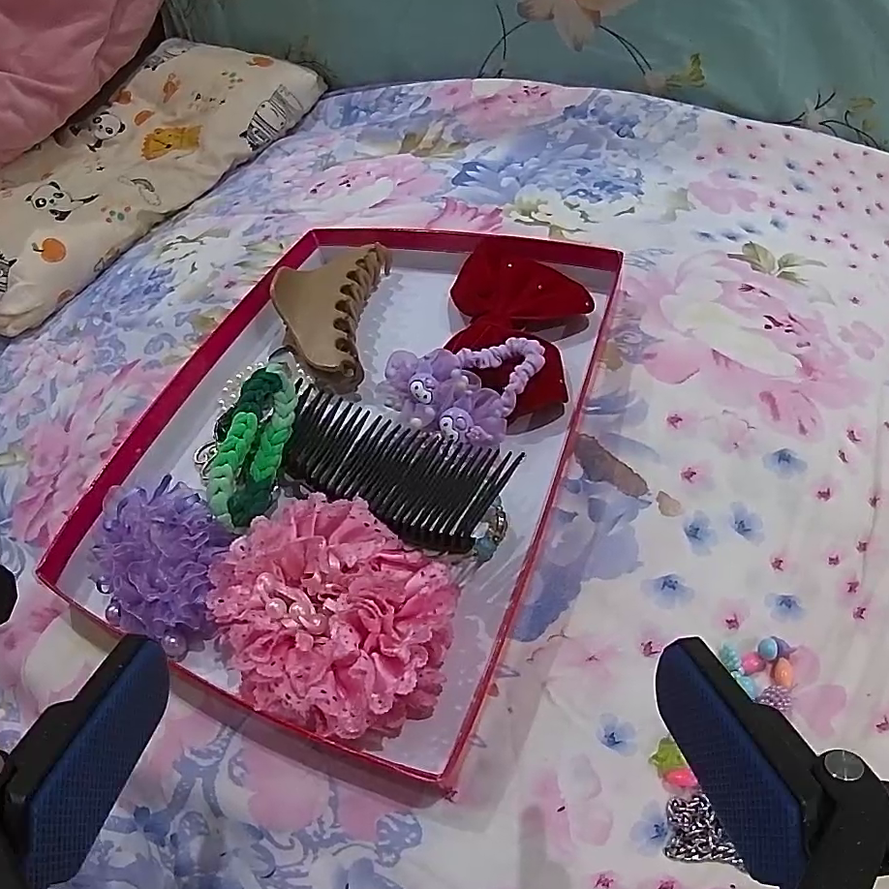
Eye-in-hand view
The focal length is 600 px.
Query: To get to the red bow in this view, which way must the pink flower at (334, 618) slide, left or right?
Result: right
Query: Answer farther or closer: relative to the camera, which way must the red bow move to reach the pink flower?
Result: closer
Query: If someone slid the pink flower over to the red bow, would it travel up or down in the frame?
Result: up
Query: For the pink flower at (334, 618) to reach the location of the black comb at (431, 487), what distances along the camera's left/right, up/down and forward/back are needed?
Result: 0.034m to the right; 0.043m up; 0.034m forward
Query: Is the pink flower narrow enough for a 0.04m grip? Return a boolean.
Result: false
